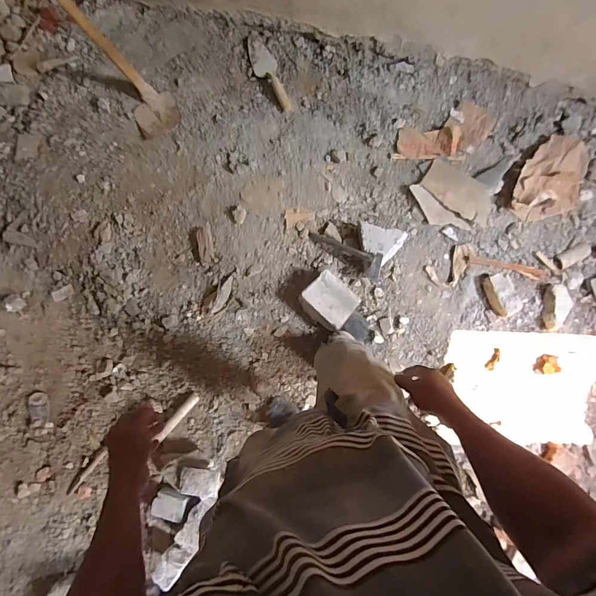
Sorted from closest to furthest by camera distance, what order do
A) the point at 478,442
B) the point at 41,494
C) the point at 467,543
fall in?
the point at 467,543
the point at 478,442
the point at 41,494

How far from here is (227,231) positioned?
1354 millimetres

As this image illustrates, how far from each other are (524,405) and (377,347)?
0.518 metres

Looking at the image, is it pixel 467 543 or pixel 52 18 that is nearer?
pixel 467 543

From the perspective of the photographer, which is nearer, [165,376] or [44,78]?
[165,376]

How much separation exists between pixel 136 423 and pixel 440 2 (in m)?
1.394

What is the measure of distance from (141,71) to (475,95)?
48.47 inches

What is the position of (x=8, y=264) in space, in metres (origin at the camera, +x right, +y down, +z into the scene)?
(-1.028, -0.118, 1.359)

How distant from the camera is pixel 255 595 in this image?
0.848 ft

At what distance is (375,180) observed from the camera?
135.9 cm

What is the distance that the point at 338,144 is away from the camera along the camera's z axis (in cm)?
137.2

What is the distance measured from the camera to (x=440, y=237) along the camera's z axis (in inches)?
51.48

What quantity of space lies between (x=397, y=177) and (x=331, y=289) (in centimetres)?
49.0

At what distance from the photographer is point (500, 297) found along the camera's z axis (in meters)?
1.227

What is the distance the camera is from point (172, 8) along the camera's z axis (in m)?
1.455

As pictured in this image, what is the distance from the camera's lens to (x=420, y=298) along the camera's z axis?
1288 mm

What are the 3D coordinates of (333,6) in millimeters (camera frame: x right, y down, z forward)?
(118, -964, 1268)

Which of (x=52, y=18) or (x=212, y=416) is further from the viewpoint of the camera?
(x=52, y=18)

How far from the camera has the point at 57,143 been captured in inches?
56.43

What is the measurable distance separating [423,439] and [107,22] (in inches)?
70.61

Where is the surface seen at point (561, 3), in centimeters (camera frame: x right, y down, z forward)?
(71.9, -80.6, 104.6)

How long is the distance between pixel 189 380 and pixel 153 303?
297mm

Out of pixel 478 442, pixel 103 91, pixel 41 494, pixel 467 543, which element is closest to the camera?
pixel 467 543
